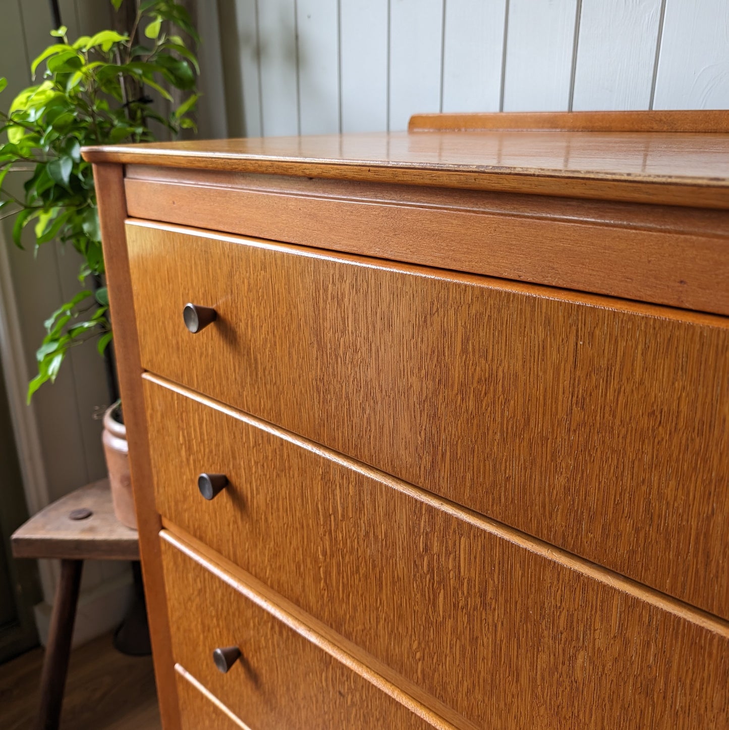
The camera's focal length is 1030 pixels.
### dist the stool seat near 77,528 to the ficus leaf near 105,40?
about 2.2 ft

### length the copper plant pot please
about 0.6 ft

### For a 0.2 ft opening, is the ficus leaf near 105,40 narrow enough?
yes

